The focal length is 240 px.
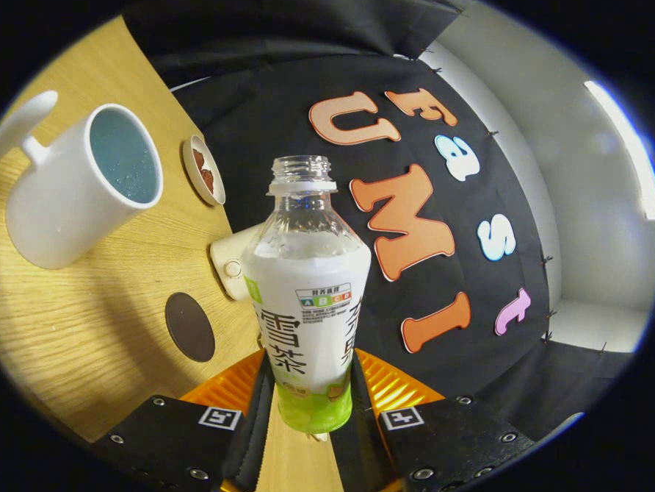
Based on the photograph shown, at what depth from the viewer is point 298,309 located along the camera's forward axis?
86mm

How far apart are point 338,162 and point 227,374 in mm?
676

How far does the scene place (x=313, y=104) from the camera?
677 millimetres

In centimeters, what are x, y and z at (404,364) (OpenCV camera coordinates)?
(24.9, 42.1, 64.1)

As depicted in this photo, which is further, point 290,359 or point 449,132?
point 449,132

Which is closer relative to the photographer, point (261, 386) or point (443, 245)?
point (261, 386)

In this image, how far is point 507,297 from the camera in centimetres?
72.5

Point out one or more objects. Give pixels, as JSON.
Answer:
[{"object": "dark round coaster", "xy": [189, 327]}, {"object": "small shallow dish", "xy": [204, 170]}, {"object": "white cup", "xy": [80, 187]}, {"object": "wooden table", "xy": [80, 323]}]

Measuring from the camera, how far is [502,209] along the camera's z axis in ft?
2.498

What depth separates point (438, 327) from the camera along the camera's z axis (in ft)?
2.177

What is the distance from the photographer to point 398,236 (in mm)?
666

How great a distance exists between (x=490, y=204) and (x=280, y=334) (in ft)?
3.101

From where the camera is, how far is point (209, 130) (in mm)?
628

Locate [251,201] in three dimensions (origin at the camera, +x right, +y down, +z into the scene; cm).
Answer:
(-20.8, -14.3, 63.1)

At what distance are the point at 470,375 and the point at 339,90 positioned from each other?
1.317 metres

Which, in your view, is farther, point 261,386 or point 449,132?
point 449,132

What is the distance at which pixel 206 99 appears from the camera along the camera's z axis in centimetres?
60.8

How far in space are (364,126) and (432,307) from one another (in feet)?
2.259
